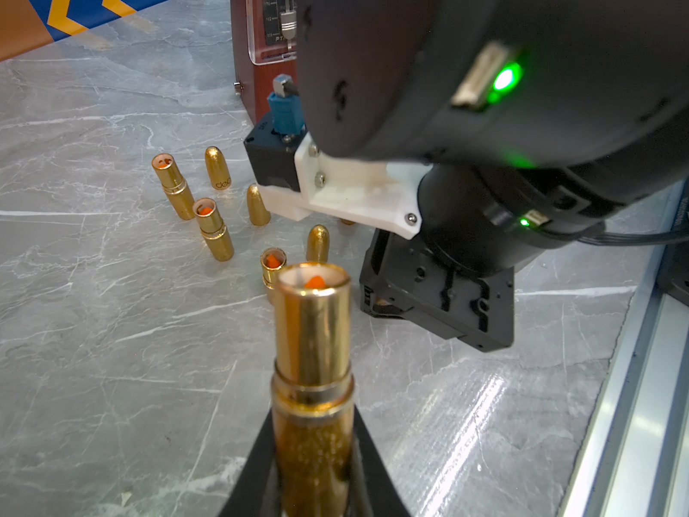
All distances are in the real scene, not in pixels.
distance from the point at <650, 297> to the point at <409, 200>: 27 cm
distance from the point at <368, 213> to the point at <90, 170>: 30 cm
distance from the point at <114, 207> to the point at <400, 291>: 27 cm
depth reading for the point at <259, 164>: 14 cm
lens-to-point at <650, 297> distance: 28 cm
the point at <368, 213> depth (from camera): 14 cm
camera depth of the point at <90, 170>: 26 cm
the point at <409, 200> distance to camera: 14 cm
